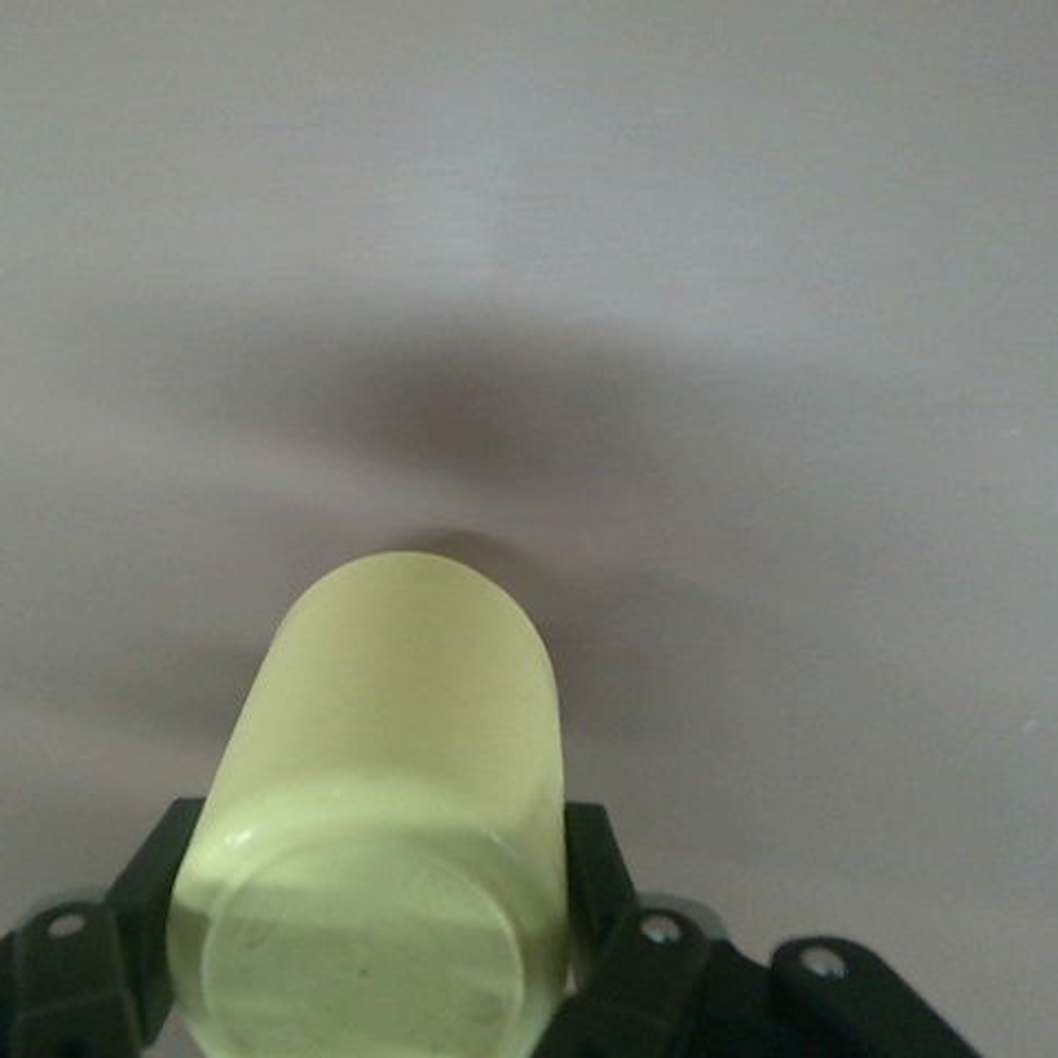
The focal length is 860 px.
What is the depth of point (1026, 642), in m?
0.236
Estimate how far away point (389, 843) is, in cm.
11.0
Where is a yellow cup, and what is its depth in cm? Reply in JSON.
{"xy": [369, 902], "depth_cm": 11.1}
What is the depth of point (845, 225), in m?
0.215
